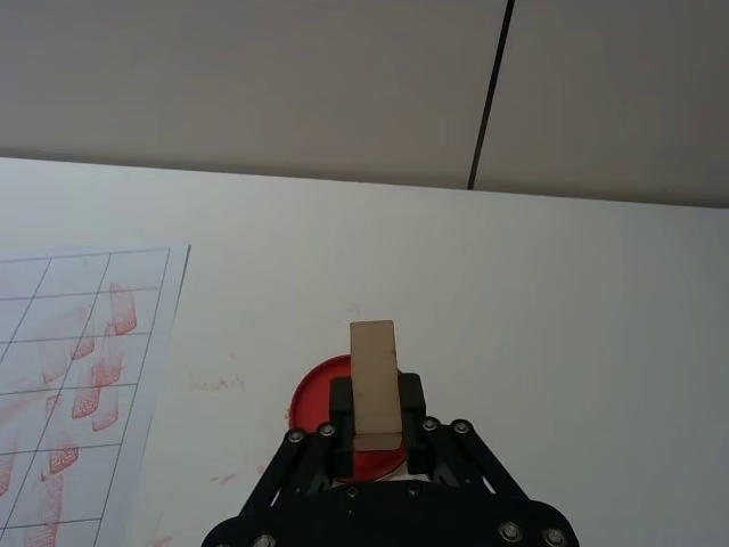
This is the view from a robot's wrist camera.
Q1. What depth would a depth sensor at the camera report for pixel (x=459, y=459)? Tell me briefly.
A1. Maybe 13.4 centimeters.

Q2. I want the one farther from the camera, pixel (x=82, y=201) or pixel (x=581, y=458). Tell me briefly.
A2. Pixel (x=82, y=201) sits farther back.

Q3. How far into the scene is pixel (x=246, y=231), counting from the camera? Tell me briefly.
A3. 30.1 centimeters or so.

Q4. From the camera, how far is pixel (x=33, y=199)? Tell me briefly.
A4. Roughly 31.6 centimeters.

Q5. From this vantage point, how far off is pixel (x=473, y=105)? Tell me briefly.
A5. Around 29.1 centimeters.

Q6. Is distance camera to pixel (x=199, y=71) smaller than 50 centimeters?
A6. Yes

